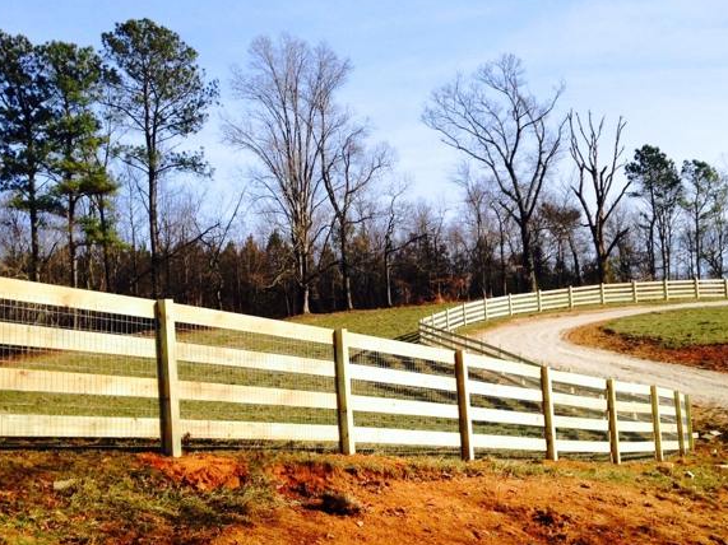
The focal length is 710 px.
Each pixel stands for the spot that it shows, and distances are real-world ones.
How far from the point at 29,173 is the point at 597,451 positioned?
2796cm

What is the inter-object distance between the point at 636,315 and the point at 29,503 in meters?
32.6

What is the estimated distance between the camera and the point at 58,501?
4712mm

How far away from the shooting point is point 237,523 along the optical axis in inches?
191

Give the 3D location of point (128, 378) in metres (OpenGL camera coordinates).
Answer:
(-1.84, -0.83, -5.60)

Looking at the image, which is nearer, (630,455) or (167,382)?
(167,382)

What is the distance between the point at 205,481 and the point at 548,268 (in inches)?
2648

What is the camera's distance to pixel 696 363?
23.7 m

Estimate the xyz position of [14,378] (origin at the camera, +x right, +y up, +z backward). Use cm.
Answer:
(-246, -75, -508)

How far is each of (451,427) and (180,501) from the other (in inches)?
322

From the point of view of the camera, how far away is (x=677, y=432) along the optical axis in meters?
13.5

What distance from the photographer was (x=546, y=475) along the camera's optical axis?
8.39m

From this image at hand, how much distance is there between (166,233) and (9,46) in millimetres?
24084

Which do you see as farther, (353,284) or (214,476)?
(353,284)

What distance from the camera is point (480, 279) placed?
68060 mm

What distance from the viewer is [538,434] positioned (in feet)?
44.8

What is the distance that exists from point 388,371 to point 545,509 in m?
2.17

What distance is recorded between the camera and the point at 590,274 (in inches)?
2702

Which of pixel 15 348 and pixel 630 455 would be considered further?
pixel 630 455

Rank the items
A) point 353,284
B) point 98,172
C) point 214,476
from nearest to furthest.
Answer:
1. point 214,476
2. point 98,172
3. point 353,284

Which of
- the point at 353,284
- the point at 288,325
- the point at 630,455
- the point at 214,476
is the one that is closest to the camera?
the point at 214,476

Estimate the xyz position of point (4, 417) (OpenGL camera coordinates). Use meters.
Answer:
(-2.50, -1.01, -5.01)

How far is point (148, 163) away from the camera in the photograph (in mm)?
35853
